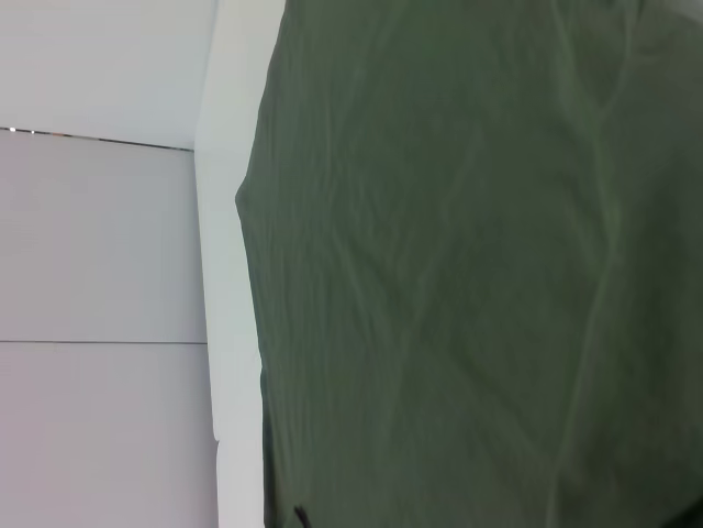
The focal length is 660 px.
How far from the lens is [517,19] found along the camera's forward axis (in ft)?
0.862

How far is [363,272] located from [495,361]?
155 mm

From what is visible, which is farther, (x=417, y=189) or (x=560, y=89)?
(x=417, y=189)

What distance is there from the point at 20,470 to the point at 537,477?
0.796m

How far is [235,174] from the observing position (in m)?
0.828

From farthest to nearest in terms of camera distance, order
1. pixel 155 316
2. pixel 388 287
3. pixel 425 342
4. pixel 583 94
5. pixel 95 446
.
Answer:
1. pixel 155 316
2. pixel 95 446
3. pixel 388 287
4. pixel 425 342
5. pixel 583 94

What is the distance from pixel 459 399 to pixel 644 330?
115mm

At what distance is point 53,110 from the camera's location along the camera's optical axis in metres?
1.081

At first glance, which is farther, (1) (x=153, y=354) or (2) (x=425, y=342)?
(1) (x=153, y=354)

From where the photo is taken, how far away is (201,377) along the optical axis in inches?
38.95

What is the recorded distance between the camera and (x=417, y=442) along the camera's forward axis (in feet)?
1.071

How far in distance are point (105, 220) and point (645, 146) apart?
39.61 inches

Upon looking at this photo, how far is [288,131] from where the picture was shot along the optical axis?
589mm

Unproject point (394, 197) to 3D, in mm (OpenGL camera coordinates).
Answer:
(20, 38, -368)

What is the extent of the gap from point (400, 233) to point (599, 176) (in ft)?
0.534

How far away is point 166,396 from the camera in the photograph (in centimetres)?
95.6

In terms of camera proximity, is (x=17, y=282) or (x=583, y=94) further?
(x=17, y=282)

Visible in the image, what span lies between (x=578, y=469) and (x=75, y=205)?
1.009 m

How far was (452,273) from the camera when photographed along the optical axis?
30.3 centimetres

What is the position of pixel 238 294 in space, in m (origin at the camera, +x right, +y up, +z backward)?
(-0.140, -0.033, -0.784)

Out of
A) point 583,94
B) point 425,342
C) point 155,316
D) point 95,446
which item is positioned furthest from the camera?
point 155,316

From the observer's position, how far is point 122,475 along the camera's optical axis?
880 millimetres

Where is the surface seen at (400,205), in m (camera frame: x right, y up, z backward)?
(0.023, 0.033, -0.361)
